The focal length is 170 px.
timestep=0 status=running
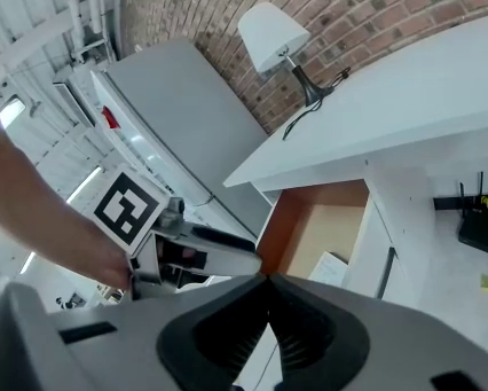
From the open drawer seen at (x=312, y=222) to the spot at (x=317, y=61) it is 64 cm.
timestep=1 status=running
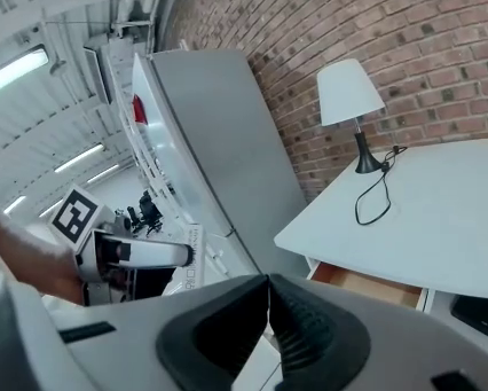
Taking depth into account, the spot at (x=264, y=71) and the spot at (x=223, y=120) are 42 cm apart.
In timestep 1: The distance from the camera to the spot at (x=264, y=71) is 85 cm.
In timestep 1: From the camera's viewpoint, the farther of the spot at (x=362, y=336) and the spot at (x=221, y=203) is the spot at (x=221, y=203).
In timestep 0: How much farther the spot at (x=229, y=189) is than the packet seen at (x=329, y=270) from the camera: 54 cm.
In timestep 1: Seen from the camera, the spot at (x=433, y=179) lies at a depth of 27 cm.
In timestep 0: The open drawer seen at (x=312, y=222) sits 47 cm from the camera.
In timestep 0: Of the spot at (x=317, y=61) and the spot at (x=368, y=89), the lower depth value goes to the spot at (x=368, y=89).
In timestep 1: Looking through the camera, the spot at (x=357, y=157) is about 66 cm away.
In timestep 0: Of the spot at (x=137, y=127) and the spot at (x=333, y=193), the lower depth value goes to the spot at (x=333, y=193).
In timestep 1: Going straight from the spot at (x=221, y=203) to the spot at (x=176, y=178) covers 30 cm.
